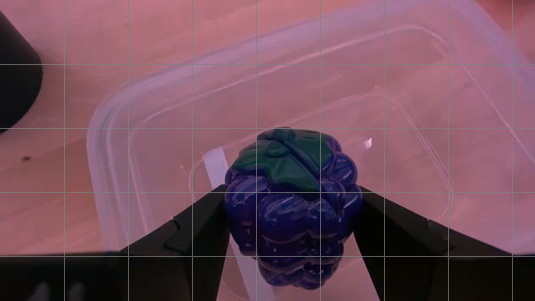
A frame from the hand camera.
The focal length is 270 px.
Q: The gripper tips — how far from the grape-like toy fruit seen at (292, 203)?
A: 3.5 cm
